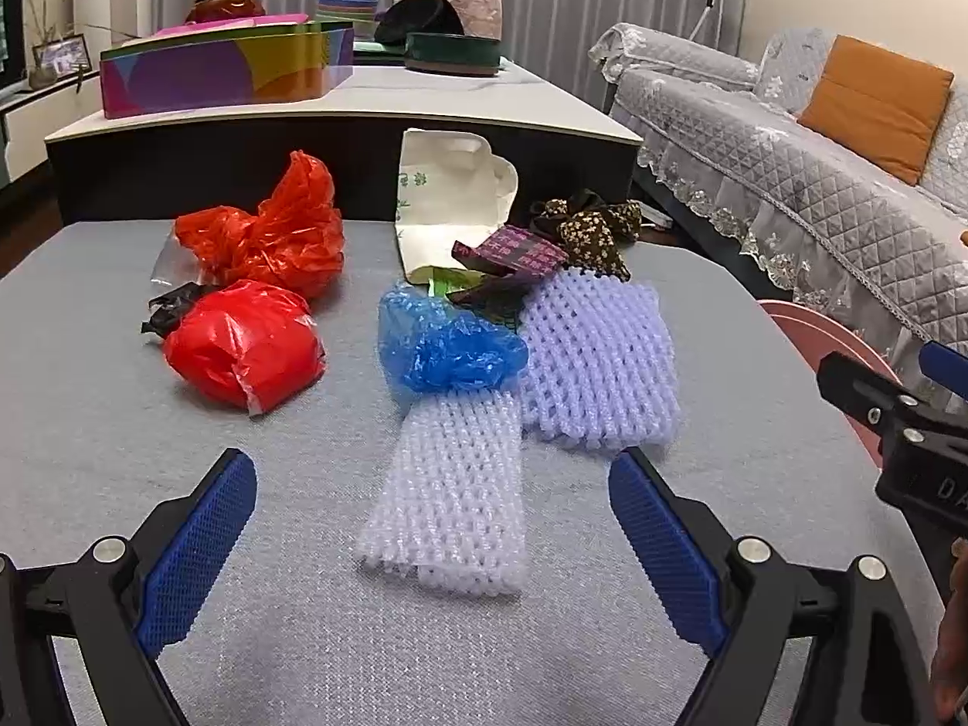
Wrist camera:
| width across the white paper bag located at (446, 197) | 93 millimetres |
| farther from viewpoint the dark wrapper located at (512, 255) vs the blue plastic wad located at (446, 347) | the dark wrapper |
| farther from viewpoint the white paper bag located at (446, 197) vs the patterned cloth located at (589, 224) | the white paper bag |
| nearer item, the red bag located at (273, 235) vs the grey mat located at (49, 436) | the grey mat |
